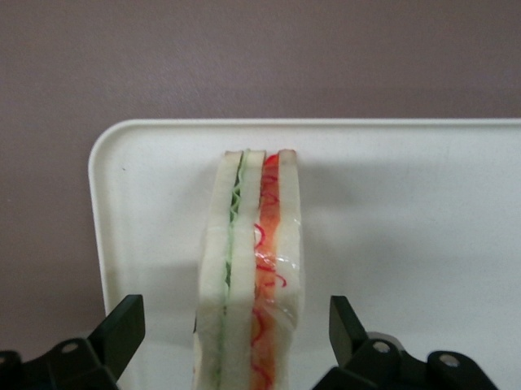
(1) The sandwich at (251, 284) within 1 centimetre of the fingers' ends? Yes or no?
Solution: No
